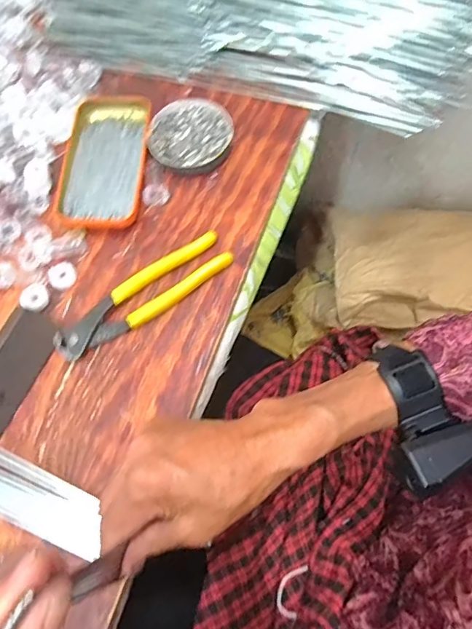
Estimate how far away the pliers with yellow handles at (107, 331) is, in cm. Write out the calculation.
Endpoints: (56, 348), (216, 240)
True size ≈ 17.1 cm
Size in pixels = √((216 − 56)² + (348 − 240)²) = 193 px
Focal length ≈ 460 px
Distance = focal length × true size ÷ size in pixels = 460 × 17.1 ÷ 193 = 40.8 cm
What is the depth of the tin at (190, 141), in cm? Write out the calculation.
Endpoints: (147, 138), (233, 138)
True size ≈ 8.5 cm
Size in pixels = 233 − 147 = 86 px
Distance = focal length × true size ÷ size in pixels = 460 × 8.5 ÷ 86 = 45.5 cm
